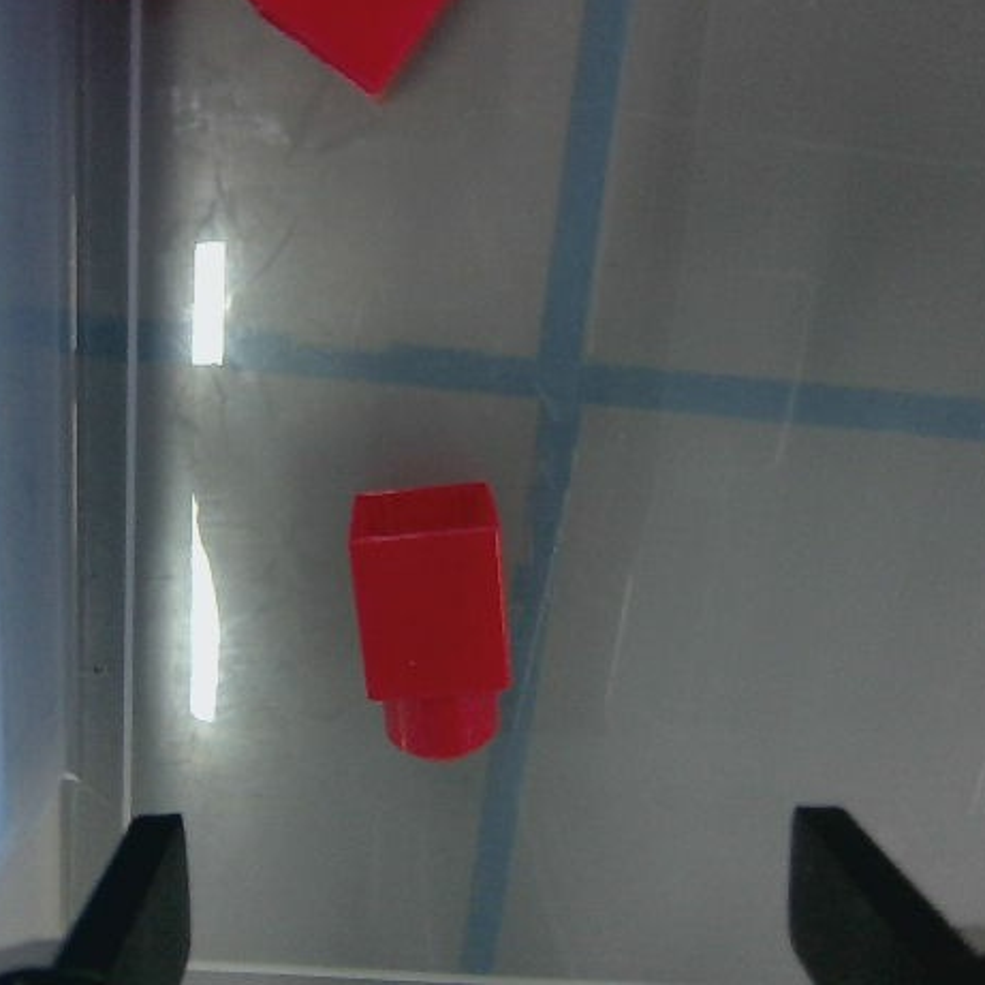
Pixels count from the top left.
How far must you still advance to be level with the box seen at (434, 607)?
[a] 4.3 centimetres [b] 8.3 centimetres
a
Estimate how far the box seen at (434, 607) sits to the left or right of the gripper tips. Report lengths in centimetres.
0.7 centimetres to the left
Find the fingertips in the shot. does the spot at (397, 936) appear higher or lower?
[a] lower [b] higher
a
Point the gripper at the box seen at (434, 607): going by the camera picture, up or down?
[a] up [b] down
a
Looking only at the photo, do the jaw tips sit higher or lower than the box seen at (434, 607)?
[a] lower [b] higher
a
